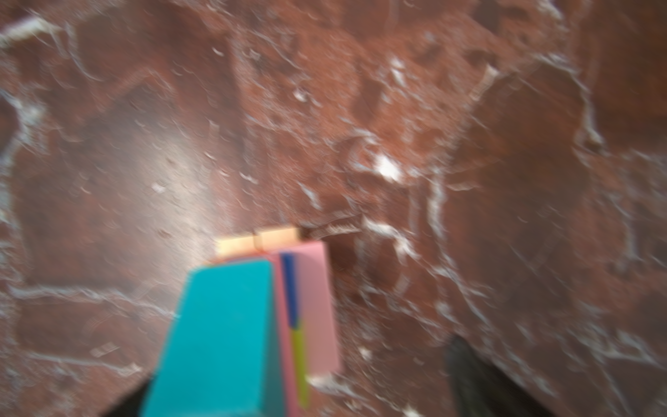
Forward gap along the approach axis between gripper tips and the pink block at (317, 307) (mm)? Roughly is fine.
Looks like 22 mm.
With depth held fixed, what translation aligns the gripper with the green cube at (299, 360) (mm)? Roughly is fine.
Shift it 10 mm to the left and 13 mm down.
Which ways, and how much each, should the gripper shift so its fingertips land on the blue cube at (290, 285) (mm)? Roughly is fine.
Approximately 14 mm to the left, 12 mm up and 18 mm forward.
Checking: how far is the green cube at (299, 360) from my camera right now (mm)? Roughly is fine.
About 102 mm.
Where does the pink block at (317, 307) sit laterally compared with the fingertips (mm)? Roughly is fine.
Best guess: 3 mm to the left.
